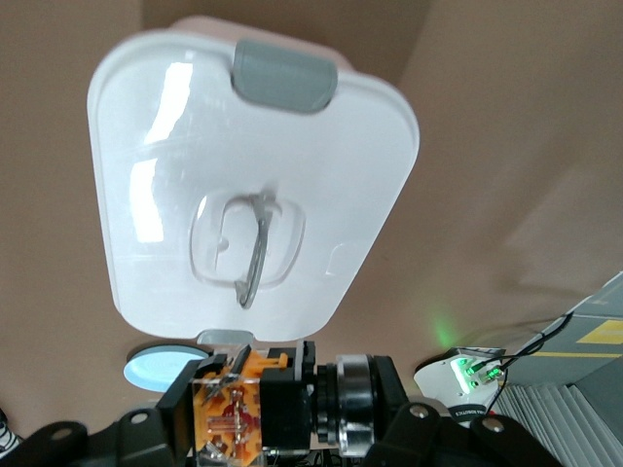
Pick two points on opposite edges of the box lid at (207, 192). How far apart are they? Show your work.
Physical size ≈ 24.0 cm
Endpoints: (94, 164), (377, 234)
Size in the image = √((377 − 94)² + (234 − 164)²) = 292 px
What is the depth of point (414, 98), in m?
0.425
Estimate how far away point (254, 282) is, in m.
0.345
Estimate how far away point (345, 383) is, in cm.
13.3
